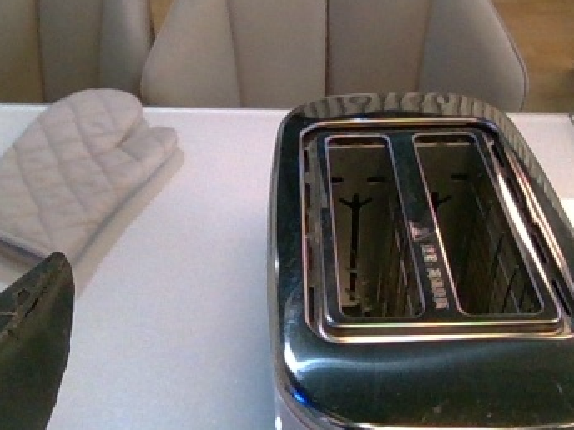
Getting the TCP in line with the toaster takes 5.6 centimeters to the right and 14.6 centimeters down.
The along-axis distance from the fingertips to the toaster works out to 10.6 centimeters.
